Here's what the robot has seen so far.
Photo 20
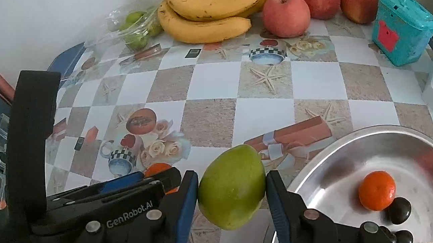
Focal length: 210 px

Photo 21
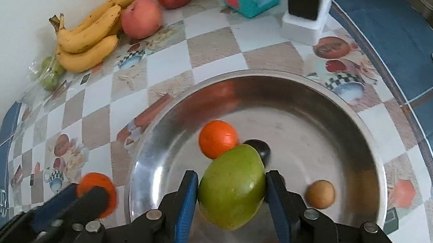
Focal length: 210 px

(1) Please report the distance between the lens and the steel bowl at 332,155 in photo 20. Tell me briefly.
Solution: 16 cm or so.
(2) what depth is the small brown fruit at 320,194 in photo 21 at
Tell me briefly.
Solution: Depth: 15 cm.
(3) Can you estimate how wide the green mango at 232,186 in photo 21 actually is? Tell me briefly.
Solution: Roughly 4 cm.
